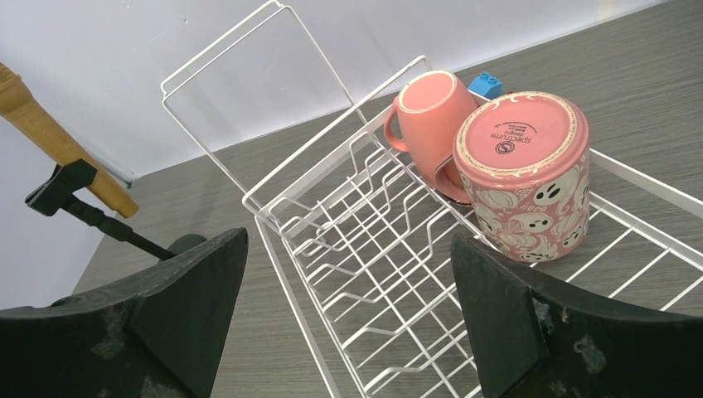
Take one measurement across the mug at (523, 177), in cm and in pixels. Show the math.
Real size ~ 8.1 cm
Edges: (462, 177), (588, 177)
Apparent size = 588 - 462 = 126 px
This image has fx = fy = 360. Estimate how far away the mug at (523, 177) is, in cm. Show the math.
Distance = focal length * real size / apparent size = 360 * 8.1 / 126 = 23.1 cm
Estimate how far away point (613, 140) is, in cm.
37.8
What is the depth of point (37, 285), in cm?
71.6
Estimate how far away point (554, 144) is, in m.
0.221
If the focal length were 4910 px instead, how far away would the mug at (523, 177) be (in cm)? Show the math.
Distance = focal length * real size / apparent size = 4910 * 8.1 / 126 = 315.6 cm
